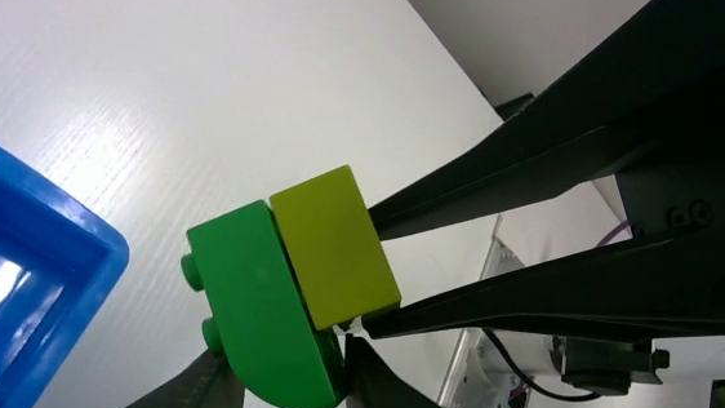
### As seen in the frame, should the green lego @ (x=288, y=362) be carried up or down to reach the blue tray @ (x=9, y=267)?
Up.

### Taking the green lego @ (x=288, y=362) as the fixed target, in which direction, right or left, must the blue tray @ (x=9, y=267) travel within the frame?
Right.

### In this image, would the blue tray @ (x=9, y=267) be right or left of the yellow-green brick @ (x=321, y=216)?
Left.

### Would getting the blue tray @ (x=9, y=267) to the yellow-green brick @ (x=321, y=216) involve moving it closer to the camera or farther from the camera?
Closer.

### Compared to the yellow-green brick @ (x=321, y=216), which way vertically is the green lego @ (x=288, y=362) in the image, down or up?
Down.

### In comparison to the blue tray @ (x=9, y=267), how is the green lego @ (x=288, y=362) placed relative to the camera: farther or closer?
Closer.

